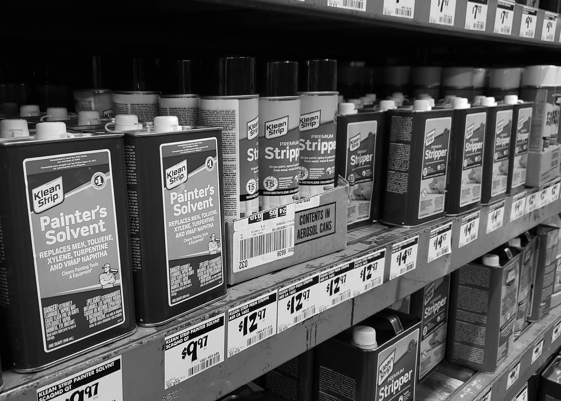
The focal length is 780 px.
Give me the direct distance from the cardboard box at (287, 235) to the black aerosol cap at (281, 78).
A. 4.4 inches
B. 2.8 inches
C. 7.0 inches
C. 7.0 inches
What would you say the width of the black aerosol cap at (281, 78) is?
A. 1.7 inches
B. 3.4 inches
A. 1.7 inches
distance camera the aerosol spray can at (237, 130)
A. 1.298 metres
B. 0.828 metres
B. 0.828 metres
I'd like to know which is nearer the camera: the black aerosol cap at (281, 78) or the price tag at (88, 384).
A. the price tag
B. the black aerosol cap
A. the price tag
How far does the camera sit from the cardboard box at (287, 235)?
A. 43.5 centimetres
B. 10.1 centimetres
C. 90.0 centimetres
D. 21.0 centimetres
C. 90.0 centimetres
